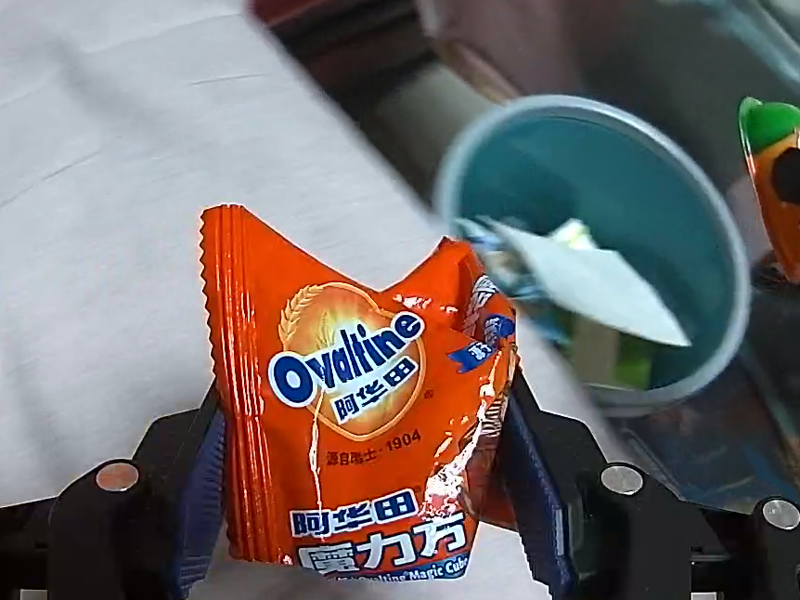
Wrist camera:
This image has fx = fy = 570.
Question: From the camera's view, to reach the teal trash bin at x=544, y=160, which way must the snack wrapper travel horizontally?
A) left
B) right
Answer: B)

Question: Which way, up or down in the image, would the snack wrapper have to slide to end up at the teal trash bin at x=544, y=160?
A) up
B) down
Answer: A)

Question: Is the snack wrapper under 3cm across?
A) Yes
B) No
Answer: B)

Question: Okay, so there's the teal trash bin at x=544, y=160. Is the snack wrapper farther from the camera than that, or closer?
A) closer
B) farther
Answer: A)

